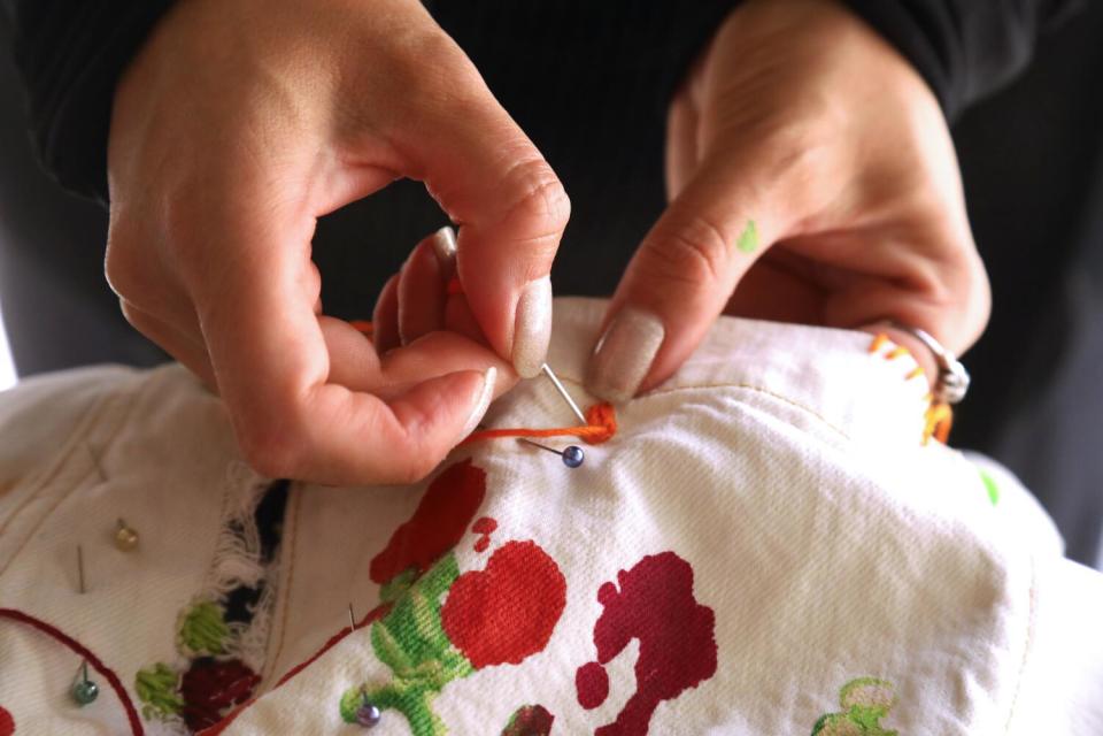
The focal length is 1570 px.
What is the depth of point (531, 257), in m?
0.208
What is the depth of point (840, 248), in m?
0.286
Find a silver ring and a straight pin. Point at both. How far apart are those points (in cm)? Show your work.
Silver ring: pixel (947, 367), depth ≈ 26.6 cm
Straight pin: pixel (83, 681), depth ≈ 20.8 cm
Difference across the image ≈ 13.6 cm
Depth difference = 26.6 - 20.8 = 5.8 cm
Distance = √(difference across the image² + depth difference²) = √(13.6² + 5.8²) = 14.8 cm
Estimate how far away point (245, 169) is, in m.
0.201
